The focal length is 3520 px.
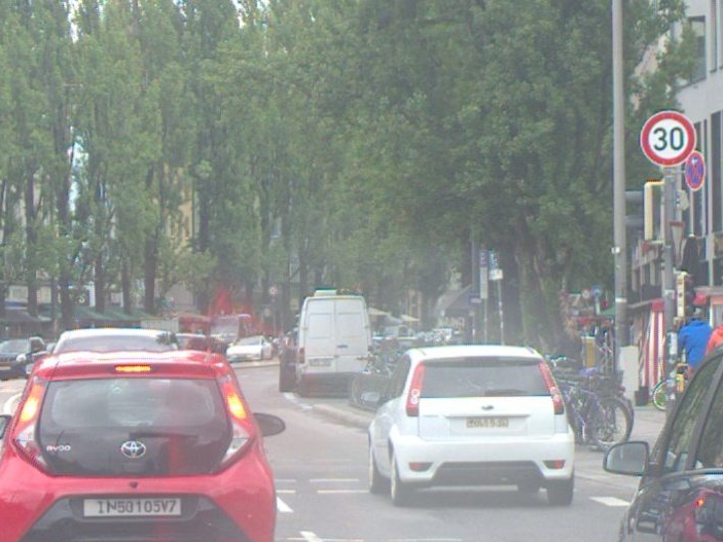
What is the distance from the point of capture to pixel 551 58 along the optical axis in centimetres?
7894

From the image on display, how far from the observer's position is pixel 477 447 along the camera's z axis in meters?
31.3

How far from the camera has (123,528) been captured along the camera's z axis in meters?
19.4

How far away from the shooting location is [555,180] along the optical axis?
8046 centimetres

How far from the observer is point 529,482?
31793 mm

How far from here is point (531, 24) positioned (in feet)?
259

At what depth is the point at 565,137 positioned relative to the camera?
78.7m

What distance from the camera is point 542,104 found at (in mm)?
79423

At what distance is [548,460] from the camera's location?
31.3 metres
